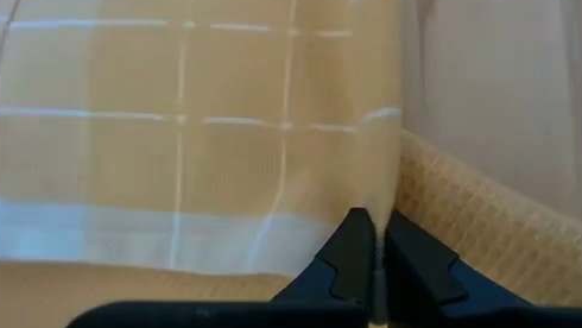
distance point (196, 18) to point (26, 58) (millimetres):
75
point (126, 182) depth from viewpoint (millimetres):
149
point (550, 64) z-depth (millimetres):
108
